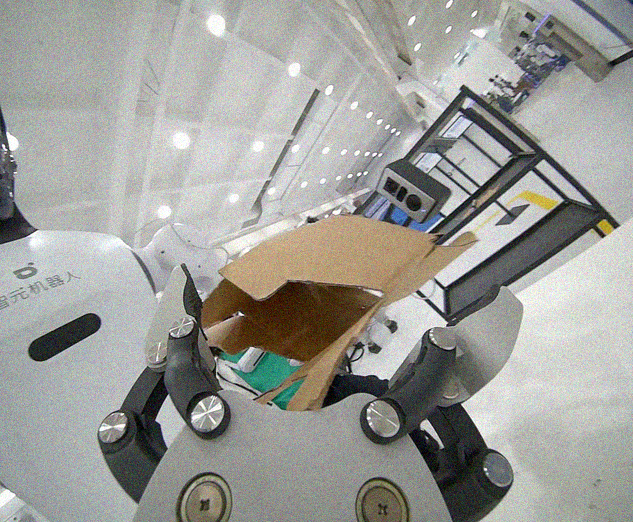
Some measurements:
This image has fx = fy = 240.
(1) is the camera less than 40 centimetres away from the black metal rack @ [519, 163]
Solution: No.
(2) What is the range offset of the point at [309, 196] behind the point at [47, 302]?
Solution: 571.1 centimetres.
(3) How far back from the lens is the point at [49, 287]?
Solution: 23.7 centimetres.
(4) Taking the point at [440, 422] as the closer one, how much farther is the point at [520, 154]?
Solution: 85.6 centimetres.
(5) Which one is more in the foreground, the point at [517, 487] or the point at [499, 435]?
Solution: The point at [517, 487].
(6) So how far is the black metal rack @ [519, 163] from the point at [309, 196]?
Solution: 525.0 centimetres.
